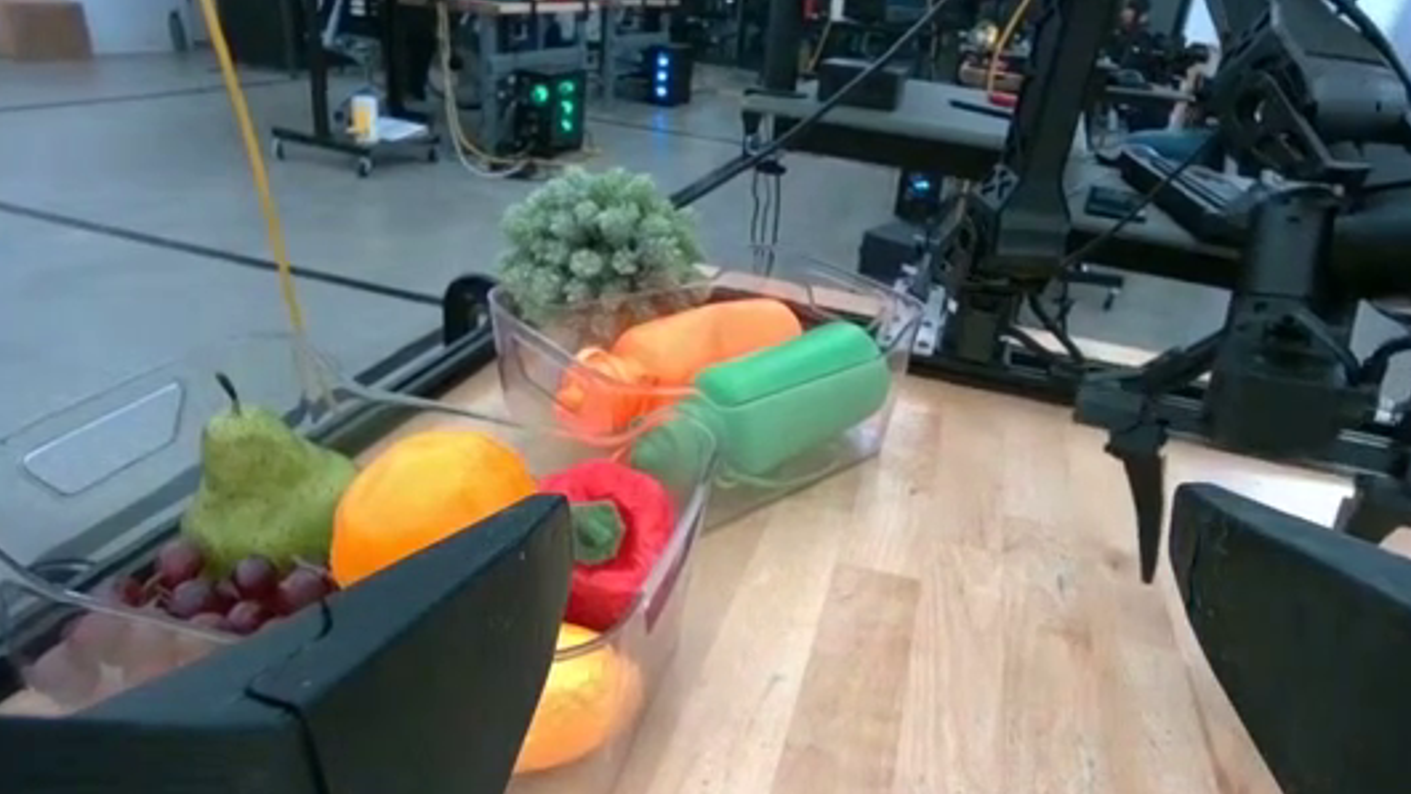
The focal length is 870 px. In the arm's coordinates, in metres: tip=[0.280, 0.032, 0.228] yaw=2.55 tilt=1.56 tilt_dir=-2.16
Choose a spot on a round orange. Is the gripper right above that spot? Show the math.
Round orange: at (445, 475)
Where the gripper would land: below the image
Gap right in the image ≈ -0.119 m
Gap up in the image ≈ 0.174 m
Image right, in the arm's axes = (cos(yaw), sin(yaw)) = (cos(2.55), sin(2.55)) = (-0.830, 0.558)
Image up, in the arm's axes = (-sin(yaw), cos(yaw)) = (-0.558, -0.830)
Move = gap right × image right + gap up × image up = -0.119 × (-0.830, 0.558) + 0.174 × (-0.558, -0.830) = (0.002, -0.211) m
New position = tip + move = (0.280, 0.032) + (0.002, -0.211) = (0.282, -0.179) m
Length of the move = √(0.002² + (-0.211)²) = 0.211 m
Lined up (within 0.02 m)? 0.211 ≥ 0.02, so no
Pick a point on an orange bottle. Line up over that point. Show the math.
Orange bottle: at (629, 379)
Where the gripper would land: below the image
Gap right in the image ≈ -0.092 m
Gap up in the image ≈ 0.407 m
Image right, in the arm's axes = (cos(yaw), sin(yaw)) = (cos(2.55), sin(2.55)) = (-0.830, 0.558)
Image up, in the arm's axes = (-sin(yaw), cos(yaw)) = (-0.558, -0.830)
Move = gap right × image right + gap up × image up = -0.092 × (-0.830, 0.558) + 0.407 × (-0.558, -0.830) = (-0.151, -0.389) m
New position = tip + move = (0.280, 0.032) + (-0.151, -0.389) = (0.129, -0.357) m
Length of the move = √((-0.151)² + (-0.389)²) = 0.417 m
Lined up before moving (within 0.02 m)? 0.417 ≥ 0.02, so no
